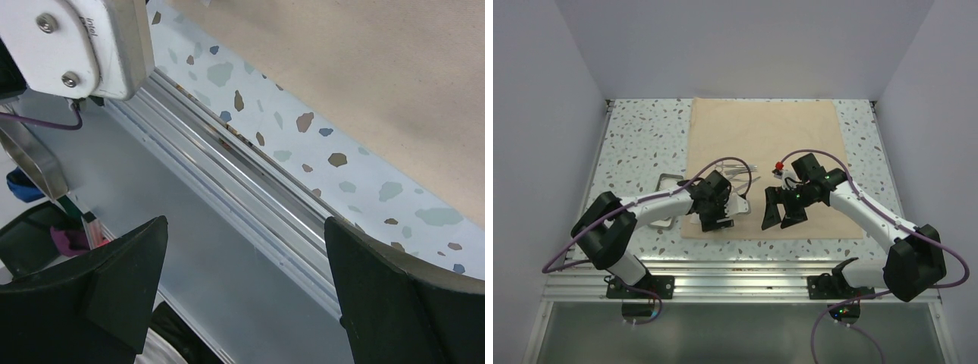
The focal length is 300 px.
the aluminium rail at x=250, y=178 offset from the gripper tips along pointing direction: 0.124 metres.
the aluminium rail at x=250, y=178 lateral displacement from the jaws: Right by 0.003 metres.
